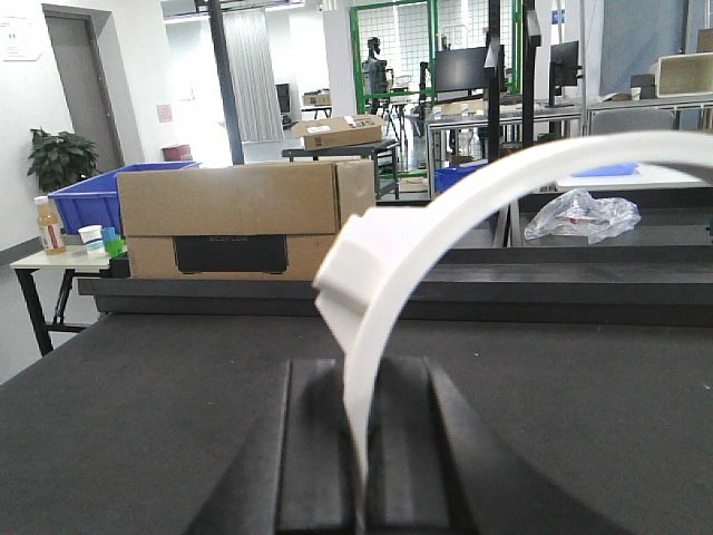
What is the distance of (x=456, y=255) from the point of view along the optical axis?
115.9 cm

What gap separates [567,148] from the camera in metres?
0.092

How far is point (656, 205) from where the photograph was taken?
1.668 m

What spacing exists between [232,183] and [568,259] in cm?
67.3

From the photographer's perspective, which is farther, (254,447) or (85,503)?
(85,503)

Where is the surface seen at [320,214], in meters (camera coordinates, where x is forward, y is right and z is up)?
(0.988, -0.065, 0.062)

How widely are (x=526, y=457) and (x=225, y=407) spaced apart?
41.0 centimetres

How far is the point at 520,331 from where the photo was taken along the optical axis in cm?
89.9

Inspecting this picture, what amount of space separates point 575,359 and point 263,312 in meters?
0.558

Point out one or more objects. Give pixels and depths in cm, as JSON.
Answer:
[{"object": "crumpled plastic bag", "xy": [585, 215], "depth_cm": 153.2}, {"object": "small side table", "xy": [58, 261], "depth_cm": 168.0}]

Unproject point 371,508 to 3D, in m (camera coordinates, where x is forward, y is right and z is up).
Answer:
(0.071, 0.002, -0.033)

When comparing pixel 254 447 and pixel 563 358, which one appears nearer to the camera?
pixel 254 447

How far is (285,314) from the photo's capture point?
1048 millimetres

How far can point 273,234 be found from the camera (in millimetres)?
1024

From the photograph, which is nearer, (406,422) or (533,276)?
(406,422)

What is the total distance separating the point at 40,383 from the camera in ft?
3.007

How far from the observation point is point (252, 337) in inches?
38.74

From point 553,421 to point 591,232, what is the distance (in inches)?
37.41
